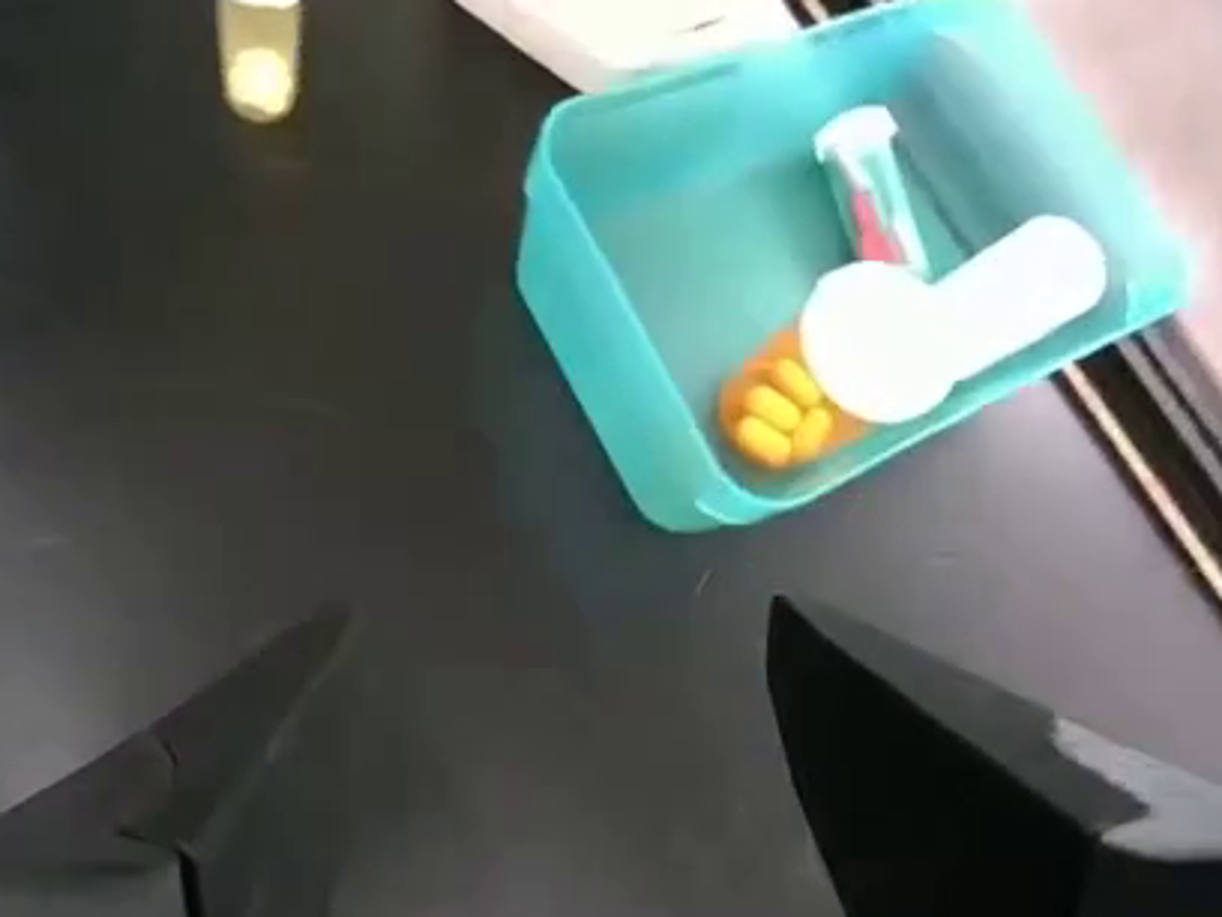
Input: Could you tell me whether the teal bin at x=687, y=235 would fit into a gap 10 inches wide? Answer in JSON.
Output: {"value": true}
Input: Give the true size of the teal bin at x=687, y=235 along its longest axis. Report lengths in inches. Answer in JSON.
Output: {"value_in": 7.3}
